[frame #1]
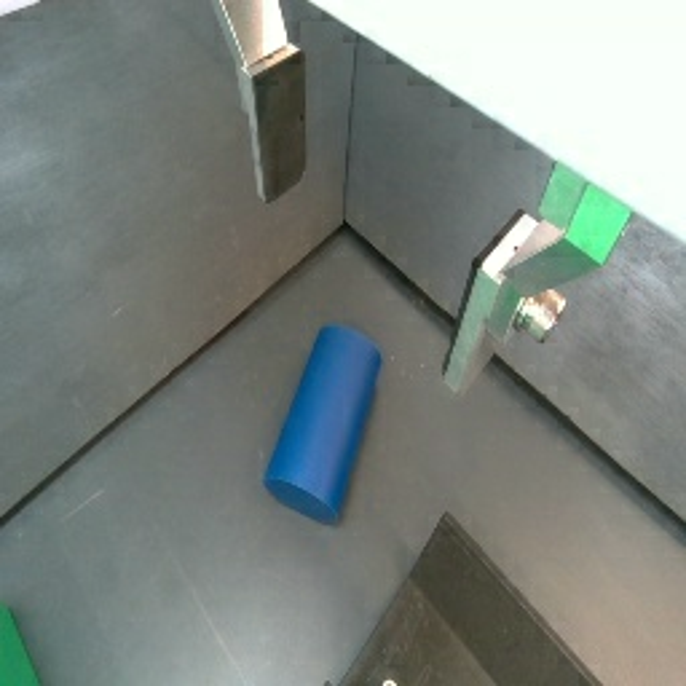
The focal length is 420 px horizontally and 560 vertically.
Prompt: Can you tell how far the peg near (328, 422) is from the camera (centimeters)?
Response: roughly 27.9 cm

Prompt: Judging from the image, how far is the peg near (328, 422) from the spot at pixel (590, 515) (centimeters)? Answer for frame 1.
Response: roughly 18.8 cm

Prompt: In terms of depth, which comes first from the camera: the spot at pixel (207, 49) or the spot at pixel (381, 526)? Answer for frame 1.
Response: the spot at pixel (381, 526)

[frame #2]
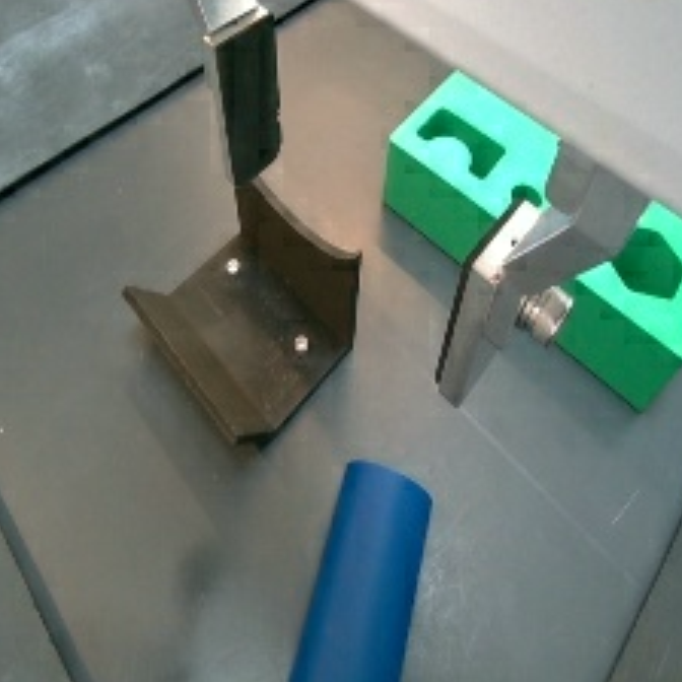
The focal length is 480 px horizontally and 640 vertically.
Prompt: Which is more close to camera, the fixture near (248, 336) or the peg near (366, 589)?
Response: the peg

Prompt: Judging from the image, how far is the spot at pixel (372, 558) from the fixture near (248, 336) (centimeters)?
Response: roughly 15.1 cm

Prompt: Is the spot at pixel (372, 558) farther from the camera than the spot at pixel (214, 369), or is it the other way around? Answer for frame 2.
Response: the spot at pixel (214, 369)

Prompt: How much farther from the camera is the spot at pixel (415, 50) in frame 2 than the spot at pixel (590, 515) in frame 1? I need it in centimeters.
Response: 23.1 cm

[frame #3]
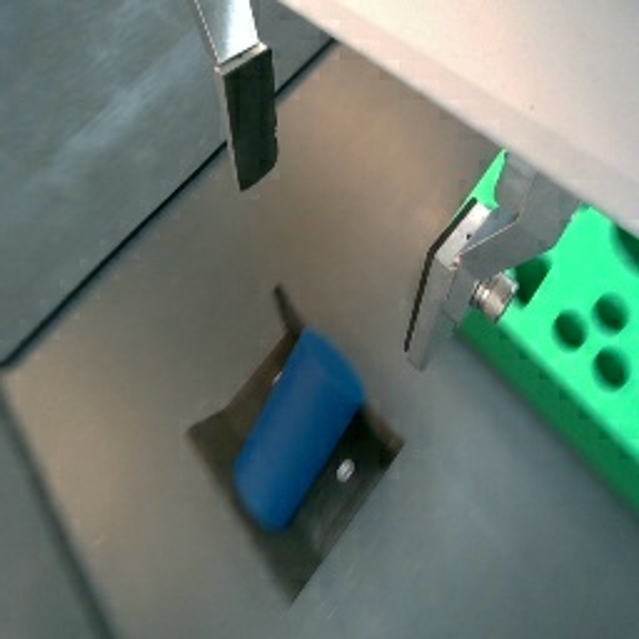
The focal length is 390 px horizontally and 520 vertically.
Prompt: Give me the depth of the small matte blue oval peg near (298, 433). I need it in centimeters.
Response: roughly 25.0 cm

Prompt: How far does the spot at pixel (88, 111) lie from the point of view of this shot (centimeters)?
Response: roughly 35.5 cm

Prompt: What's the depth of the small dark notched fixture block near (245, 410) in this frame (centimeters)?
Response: roughly 32.6 cm

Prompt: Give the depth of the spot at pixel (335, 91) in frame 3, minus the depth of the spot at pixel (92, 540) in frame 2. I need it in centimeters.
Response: 14.6 cm

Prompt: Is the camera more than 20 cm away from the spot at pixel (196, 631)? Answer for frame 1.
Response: yes

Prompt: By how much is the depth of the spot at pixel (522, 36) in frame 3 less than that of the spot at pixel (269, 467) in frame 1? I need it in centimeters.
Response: 21.0 cm

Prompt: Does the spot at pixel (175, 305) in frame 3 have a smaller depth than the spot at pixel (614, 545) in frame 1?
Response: no

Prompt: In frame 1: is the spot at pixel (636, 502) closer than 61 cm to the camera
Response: yes

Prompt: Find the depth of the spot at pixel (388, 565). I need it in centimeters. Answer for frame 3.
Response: roughly 29.1 cm

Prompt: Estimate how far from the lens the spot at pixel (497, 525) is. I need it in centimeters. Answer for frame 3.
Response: roughly 29.3 cm

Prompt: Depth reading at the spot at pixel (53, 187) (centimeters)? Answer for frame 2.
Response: roughly 40.5 cm

